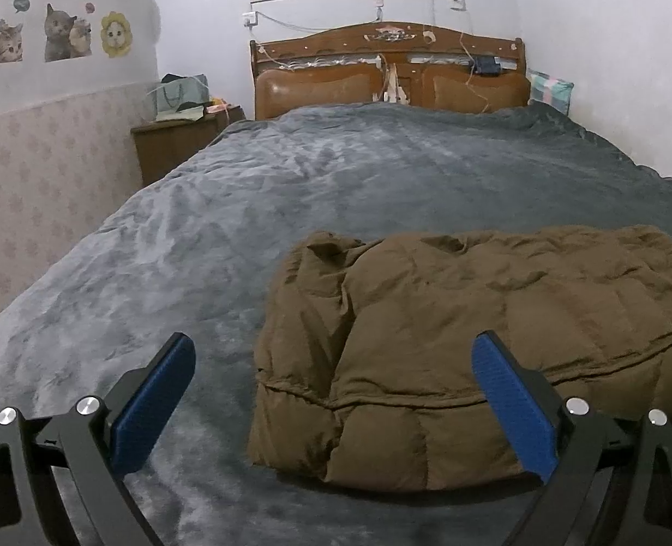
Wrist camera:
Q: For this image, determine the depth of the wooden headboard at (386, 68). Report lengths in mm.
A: 1743 mm
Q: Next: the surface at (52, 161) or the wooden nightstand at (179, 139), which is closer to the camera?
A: The surface at (52, 161)
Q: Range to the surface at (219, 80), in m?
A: 1.871 m
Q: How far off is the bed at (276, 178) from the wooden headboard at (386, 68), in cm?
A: 141.7 cm
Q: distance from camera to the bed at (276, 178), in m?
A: 0.828 m
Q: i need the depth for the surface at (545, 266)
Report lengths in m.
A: 0.272 m
